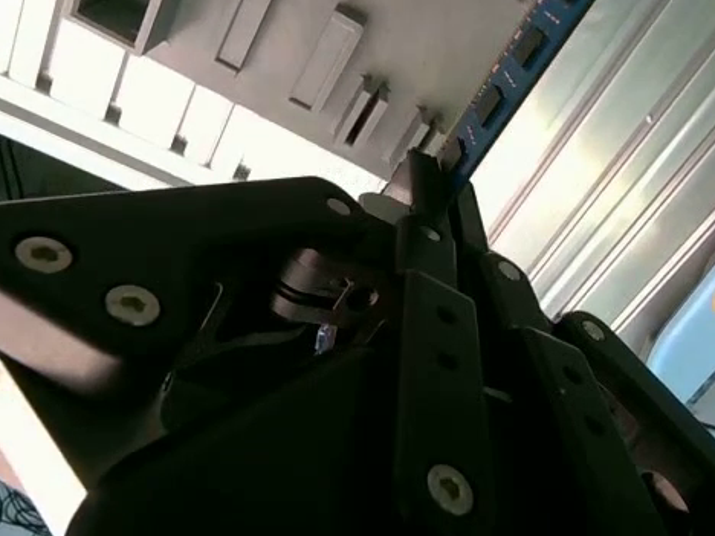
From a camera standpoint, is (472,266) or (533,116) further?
(533,116)

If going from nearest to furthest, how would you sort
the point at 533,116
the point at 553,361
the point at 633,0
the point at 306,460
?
the point at 306,460 → the point at 553,361 → the point at 633,0 → the point at 533,116

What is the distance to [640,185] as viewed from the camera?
363 mm

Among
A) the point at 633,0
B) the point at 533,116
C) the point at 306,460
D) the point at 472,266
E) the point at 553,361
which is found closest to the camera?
the point at 306,460

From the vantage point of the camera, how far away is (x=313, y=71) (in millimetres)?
319

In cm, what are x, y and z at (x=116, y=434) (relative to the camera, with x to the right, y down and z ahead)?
(-2.8, 1.9, 7.3)

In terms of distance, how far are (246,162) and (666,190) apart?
0.851ft

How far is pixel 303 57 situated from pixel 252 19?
3.3 centimetres

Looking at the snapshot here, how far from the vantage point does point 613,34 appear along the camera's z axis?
31.5 centimetres

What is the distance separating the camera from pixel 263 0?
0.30 m

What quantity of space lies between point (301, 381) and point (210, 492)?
0.02 m

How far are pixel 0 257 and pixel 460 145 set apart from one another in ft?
0.36

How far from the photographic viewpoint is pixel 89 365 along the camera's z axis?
7.1 cm

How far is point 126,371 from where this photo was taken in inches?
2.81

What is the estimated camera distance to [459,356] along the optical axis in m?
0.09

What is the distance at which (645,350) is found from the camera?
1.401ft

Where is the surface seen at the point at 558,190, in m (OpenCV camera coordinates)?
(0.125, -0.048, 0.367)

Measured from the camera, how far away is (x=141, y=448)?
0.07 metres

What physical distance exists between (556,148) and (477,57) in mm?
76

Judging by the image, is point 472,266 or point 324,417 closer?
point 324,417

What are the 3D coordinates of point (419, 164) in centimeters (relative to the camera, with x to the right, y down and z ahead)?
(1.6, -2.7, 15.7)

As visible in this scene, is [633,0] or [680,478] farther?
[633,0]

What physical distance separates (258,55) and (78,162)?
0.431 ft
